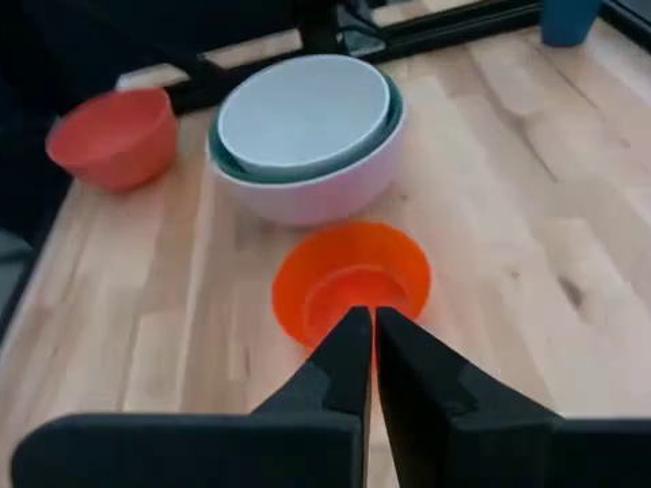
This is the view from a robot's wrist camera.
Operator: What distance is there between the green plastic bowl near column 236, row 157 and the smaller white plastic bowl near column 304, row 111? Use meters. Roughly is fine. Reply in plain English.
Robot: Straight-line distance, the green plastic bowl near column 236, row 157 to the smaller white plastic bowl near column 304, row 111: 0.09m.
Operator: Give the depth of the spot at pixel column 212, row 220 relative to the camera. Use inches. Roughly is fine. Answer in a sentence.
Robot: The depth of the spot at pixel column 212, row 220 is 19in.
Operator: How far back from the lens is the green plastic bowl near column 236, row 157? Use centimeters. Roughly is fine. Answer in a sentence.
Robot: The z-distance from the camera to the green plastic bowl near column 236, row 157 is 36cm.
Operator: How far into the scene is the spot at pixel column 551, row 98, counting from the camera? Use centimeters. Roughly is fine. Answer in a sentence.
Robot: In this image, the depth of the spot at pixel column 551, row 98 is roughly 49cm.
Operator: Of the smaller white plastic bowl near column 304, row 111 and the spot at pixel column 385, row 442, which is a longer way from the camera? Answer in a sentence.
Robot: Of the smaller white plastic bowl near column 304, row 111 and the spot at pixel column 385, row 442, the one sitting further away is the smaller white plastic bowl near column 304, row 111.
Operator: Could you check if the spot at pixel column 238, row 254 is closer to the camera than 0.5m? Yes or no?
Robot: yes
